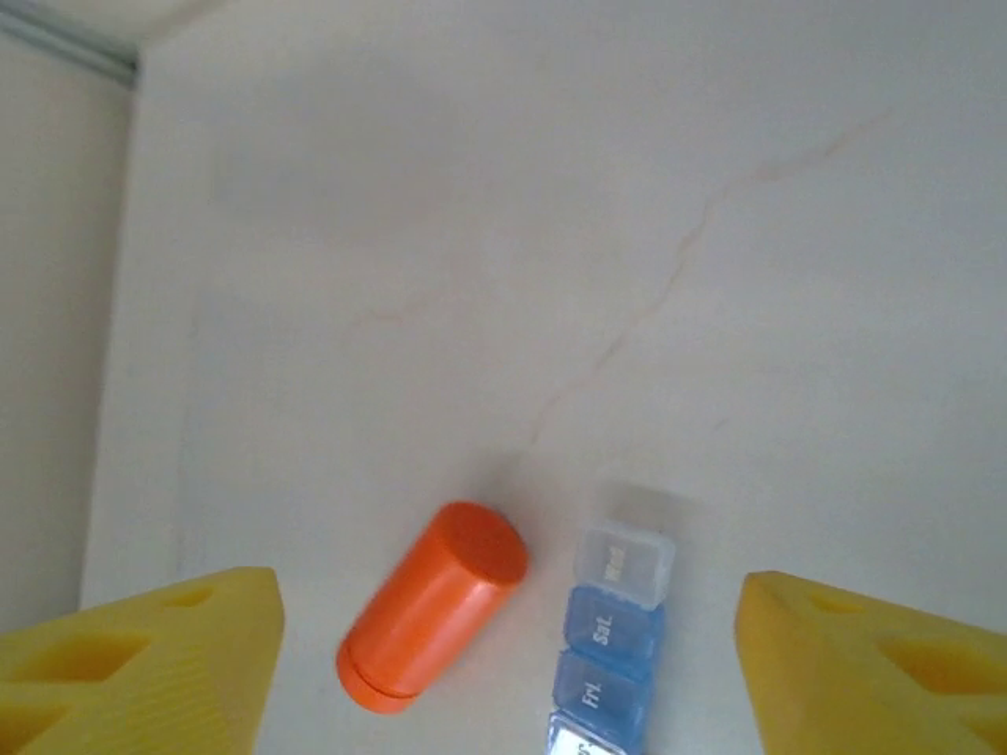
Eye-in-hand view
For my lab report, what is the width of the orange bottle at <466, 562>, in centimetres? 4.8 centimetres
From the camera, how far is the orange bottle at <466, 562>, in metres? About 0.279 metres from the camera.
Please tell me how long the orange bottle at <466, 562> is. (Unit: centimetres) 11.8 centimetres end to end.
